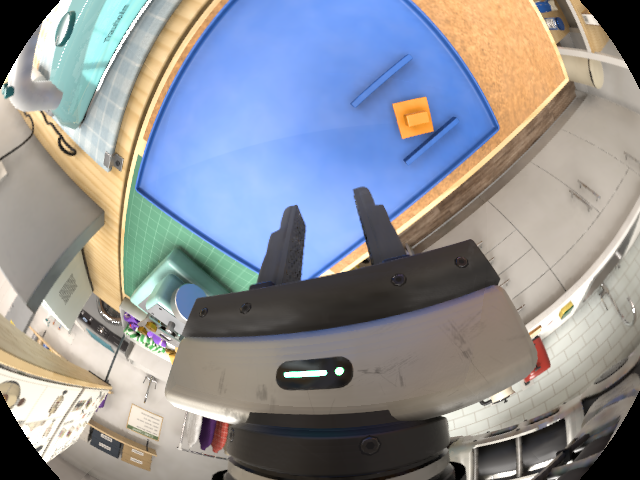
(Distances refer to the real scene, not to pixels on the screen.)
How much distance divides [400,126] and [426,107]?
0.117 ft

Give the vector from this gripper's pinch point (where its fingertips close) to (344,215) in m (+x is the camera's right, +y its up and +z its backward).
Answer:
(0.023, 0.007, -0.102)

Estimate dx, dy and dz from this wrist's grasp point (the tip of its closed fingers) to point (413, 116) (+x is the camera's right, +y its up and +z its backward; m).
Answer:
(0.082, 0.093, -0.013)

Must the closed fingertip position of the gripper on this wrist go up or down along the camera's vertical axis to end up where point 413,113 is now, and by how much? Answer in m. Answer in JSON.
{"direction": "up", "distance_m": 0.097}

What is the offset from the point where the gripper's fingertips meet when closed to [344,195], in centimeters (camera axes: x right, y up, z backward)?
(2.2, 2.8, -8.6)

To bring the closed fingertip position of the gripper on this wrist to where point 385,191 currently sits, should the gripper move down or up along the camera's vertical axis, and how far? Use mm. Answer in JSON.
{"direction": "up", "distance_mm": 33}

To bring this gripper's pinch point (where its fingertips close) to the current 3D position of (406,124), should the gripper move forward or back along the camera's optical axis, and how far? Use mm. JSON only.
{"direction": "forward", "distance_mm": 23}

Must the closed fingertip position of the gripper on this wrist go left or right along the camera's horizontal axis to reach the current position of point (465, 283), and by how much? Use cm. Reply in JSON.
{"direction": "right", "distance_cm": 3.4}

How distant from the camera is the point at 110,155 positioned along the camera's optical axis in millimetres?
176

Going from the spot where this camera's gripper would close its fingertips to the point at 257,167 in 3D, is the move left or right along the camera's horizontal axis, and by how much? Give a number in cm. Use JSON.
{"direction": "left", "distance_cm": 7.4}

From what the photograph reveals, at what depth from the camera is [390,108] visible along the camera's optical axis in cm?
17.4

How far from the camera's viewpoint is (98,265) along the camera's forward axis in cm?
34.4

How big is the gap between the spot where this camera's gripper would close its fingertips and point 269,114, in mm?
119

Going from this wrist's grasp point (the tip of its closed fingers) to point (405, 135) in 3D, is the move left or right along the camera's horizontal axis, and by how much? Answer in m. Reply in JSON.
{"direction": "right", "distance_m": 0.080}

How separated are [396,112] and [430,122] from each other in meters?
0.04

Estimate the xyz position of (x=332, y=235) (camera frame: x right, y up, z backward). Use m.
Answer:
(0.016, 0.006, -0.272)

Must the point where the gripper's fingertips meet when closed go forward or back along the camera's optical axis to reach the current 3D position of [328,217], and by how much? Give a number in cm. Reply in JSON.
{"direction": "forward", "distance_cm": 10.5}

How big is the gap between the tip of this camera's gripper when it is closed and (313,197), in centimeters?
9.3

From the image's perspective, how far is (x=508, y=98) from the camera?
143mm

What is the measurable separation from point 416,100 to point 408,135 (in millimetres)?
38
